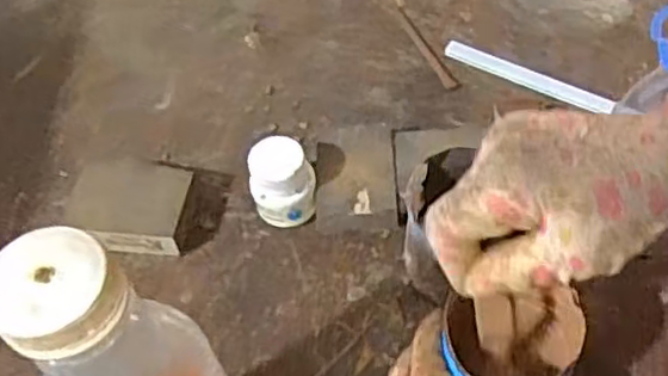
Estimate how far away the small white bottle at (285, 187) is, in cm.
48.7
